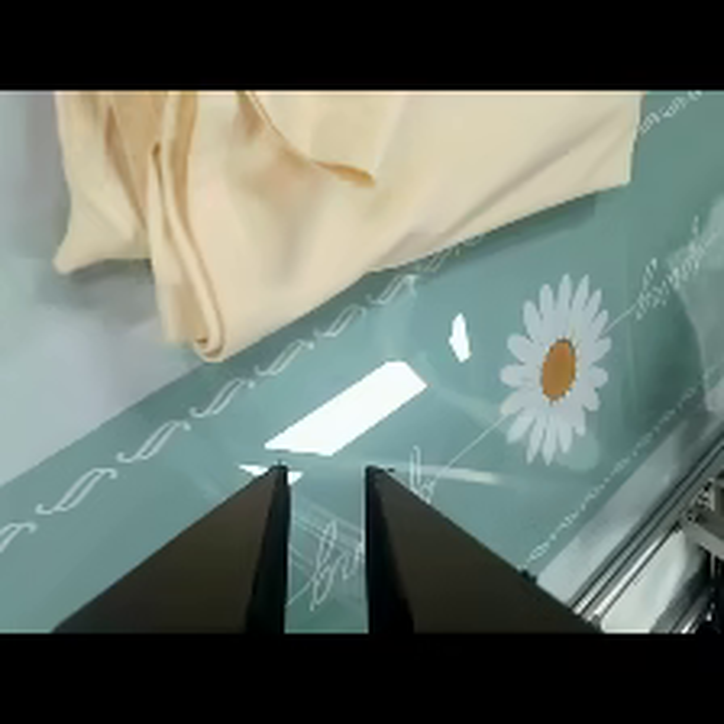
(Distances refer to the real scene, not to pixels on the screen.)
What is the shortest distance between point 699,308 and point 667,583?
0.821 ft

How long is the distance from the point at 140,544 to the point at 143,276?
0.107m

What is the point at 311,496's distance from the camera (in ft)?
1.204

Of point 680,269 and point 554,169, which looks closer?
point 554,169

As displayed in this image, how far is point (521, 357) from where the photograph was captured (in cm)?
45.5

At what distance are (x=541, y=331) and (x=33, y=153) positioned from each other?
0.307 metres

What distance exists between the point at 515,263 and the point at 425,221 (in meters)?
0.121

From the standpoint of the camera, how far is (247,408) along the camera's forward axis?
332mm

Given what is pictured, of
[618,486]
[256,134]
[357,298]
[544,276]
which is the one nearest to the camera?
[256,134]

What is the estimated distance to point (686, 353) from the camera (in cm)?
59.3

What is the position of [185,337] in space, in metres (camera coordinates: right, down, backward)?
(-0.055, -0.013, -0.284)

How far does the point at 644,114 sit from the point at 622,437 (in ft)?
0.719

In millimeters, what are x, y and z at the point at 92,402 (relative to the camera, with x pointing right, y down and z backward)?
(-90, 10, -286)

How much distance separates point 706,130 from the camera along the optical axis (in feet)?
1.782

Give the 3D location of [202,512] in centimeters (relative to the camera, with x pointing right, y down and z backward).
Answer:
(-5.7, 5.8, -32.8)

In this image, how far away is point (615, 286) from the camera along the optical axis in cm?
50.6

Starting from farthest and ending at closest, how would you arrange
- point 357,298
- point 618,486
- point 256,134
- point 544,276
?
point 618,486, point 544,276, point 357,298, point 256,134

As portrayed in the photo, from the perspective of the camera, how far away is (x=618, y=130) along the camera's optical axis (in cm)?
41.4

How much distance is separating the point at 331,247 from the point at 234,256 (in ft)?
0.133

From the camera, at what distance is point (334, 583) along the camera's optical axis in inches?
15.29

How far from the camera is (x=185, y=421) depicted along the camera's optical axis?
313 millimetres

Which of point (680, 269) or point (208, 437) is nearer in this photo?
point (208, 437)

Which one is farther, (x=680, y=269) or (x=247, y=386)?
(x=680, y=269)
